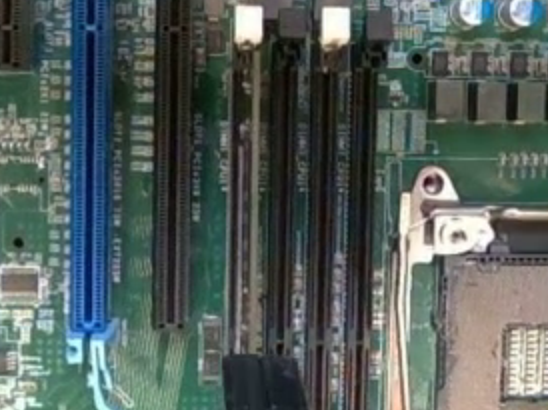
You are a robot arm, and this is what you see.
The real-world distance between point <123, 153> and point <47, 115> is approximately 2.2 centimetres.
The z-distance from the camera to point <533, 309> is 21.5 centimetres.
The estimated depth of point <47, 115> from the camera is 19.7 centimetres.
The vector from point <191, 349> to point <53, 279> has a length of 4.0 centimetres.
